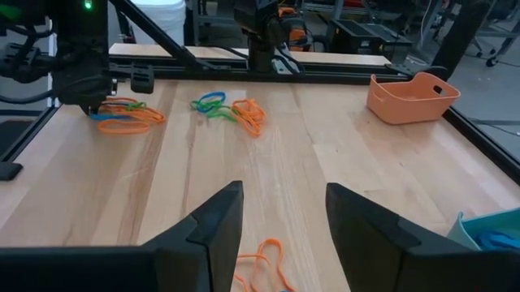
Question: If you faced the camera, which of your ears, left or right, would be nearer to the orange basket at pixel (412, 101)? Return JSON.
Answer: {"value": "left"}

Question: To look directly at the corner teal basket at pixel (502, 221), should a person facing the camera head-on turn right or left? Return JSON.
Answer: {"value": "left"}

